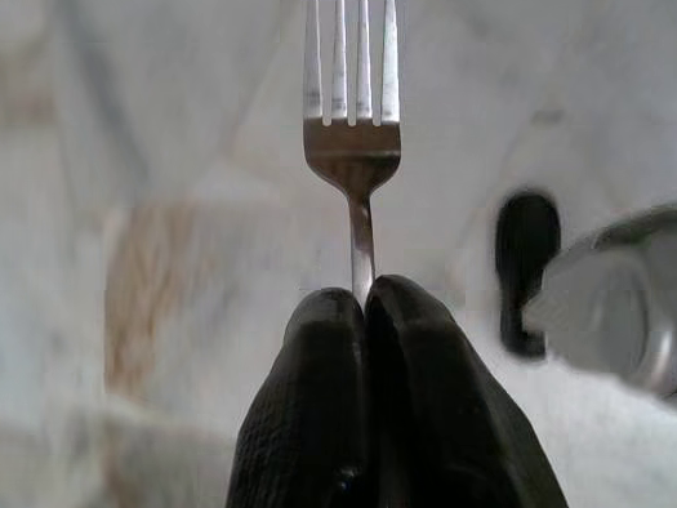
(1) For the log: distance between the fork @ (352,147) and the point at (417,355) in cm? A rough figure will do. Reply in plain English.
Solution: Looks like 7 cm.
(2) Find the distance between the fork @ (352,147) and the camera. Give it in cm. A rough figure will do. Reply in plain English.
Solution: 12 cm from the camera.
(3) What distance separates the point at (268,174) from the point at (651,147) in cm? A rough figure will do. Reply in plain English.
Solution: I'd say 45 cm.
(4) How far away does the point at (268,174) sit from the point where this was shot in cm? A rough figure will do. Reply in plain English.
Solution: It's about 68 cm away.
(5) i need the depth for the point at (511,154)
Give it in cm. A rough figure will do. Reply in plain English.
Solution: Estimated at 63 cm.
